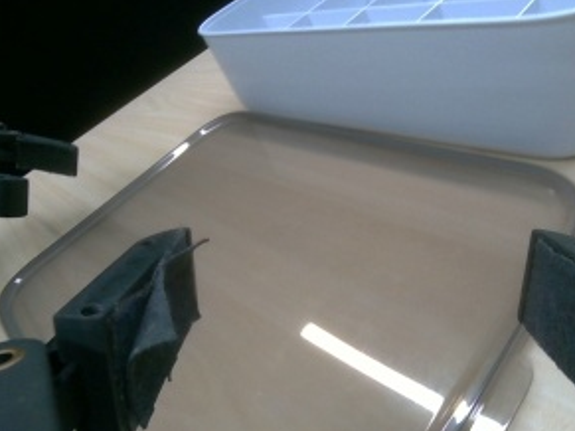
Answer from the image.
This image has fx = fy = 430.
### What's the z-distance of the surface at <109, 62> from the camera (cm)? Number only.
76.2

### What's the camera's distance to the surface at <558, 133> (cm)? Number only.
20.3

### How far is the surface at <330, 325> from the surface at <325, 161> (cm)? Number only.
12.8

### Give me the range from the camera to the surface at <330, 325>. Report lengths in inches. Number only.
7.8

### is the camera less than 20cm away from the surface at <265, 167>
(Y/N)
N

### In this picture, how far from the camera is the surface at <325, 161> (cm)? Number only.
29.1

